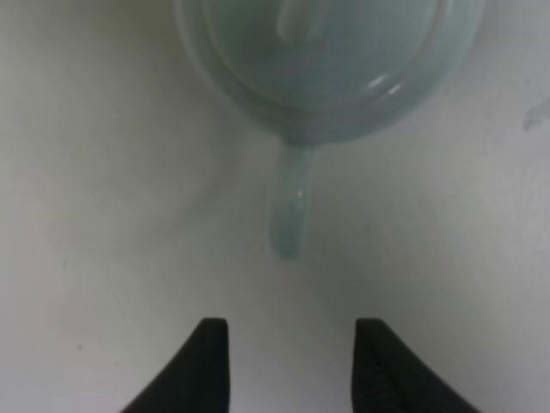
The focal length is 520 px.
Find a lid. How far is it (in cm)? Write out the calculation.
Position in the image: (312, 55)
Edges: (218, 55), (418, 55)
Apparent size = 418 - 218 = 200 px
Physical size ≈ 6.7 cm
Distance from the camera = focal length · physical size / apparent size = 520 · 6.7 / 200 = 17.4 cm
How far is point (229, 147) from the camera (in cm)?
19.4
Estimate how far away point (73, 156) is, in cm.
20.4
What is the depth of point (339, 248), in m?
0.199
